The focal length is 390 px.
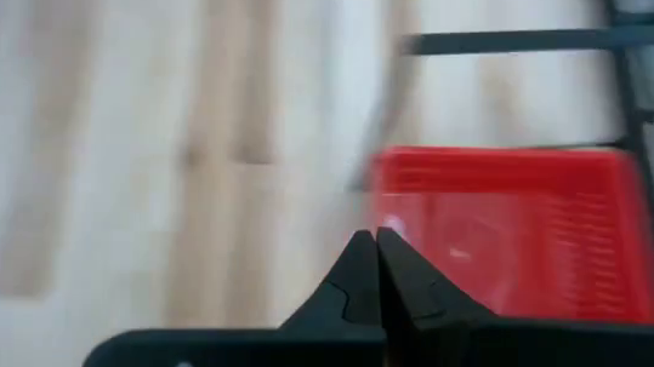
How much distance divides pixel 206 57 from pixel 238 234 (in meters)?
0.16

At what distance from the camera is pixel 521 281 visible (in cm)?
27.4

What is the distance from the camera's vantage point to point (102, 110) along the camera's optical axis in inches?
13.23

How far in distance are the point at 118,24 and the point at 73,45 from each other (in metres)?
0.04

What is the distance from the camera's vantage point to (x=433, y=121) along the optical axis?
1.171 ft

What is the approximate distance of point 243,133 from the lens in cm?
34.1

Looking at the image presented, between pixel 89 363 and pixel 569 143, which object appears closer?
pixel 89 363

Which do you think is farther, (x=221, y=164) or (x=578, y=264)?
(x=221, y=164)

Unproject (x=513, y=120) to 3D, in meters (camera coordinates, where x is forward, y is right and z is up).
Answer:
(0.363, 0.174, 0.059)

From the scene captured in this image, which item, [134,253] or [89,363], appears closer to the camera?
[89,363]

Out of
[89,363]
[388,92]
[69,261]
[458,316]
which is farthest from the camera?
[388,92]

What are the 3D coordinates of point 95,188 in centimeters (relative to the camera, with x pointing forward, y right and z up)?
(32.0, -18.9, -0.4)

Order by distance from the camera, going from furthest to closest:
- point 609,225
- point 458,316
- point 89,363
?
point 609,225, point 458,316, point 89,363

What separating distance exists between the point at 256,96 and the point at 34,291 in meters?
0.23

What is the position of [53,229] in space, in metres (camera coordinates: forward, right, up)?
(0.310, -0.216, -0.037)

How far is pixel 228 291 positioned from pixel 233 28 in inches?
9.29

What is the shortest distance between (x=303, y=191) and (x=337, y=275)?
0.847ft

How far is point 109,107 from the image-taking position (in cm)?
33.8

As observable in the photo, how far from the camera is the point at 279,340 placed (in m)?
0.04

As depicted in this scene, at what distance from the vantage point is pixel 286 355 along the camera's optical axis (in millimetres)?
36

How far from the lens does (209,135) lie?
33.9cm

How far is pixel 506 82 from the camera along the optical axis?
372 millimetres

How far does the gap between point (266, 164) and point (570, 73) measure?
1.008 feet
